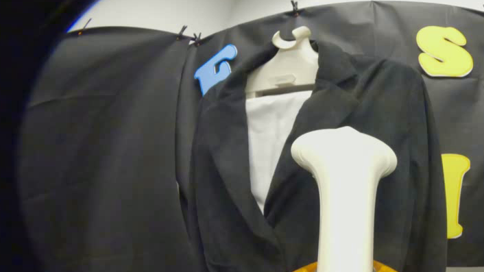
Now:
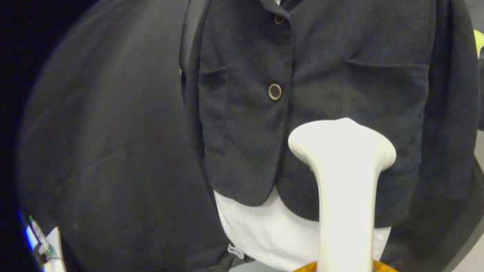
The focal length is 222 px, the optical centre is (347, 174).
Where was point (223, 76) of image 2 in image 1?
[229, 271]
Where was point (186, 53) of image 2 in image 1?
[183, 170]
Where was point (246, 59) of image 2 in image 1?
[247, 266]
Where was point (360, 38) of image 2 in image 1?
hidden
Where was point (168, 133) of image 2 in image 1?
[171, 246]
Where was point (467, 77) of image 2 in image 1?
out of view
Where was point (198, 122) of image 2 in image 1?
out of view
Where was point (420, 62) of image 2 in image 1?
out of view
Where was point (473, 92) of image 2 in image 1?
out of view
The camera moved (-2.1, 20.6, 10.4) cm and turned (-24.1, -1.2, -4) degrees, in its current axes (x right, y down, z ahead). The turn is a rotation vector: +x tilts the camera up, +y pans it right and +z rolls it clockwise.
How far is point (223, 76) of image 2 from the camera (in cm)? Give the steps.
In image 1: (229, 271)
Lens distortion: too large to triangulate
Estimated depth ≈ 26.2 cm
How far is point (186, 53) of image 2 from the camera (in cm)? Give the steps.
In image 1: (183, 170)
Lens distortion: too large to triangulate
Estimated depth ≈ 61.6 cm
